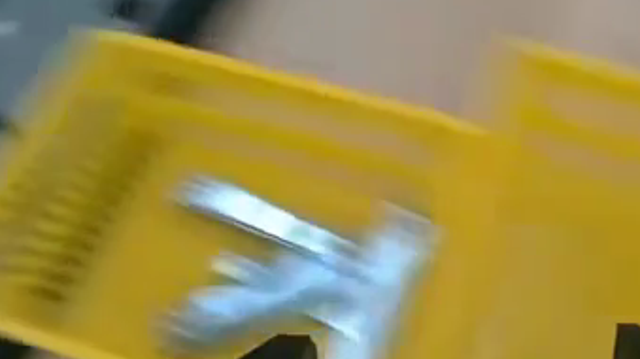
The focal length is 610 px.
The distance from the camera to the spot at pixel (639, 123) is 0.21 m.
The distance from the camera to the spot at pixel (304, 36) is 0.30 m.
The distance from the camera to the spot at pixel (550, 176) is 0.23 m.
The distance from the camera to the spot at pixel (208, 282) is 0.23 m.
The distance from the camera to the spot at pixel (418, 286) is 0.22 m.
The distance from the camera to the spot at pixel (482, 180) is 0.18 m.
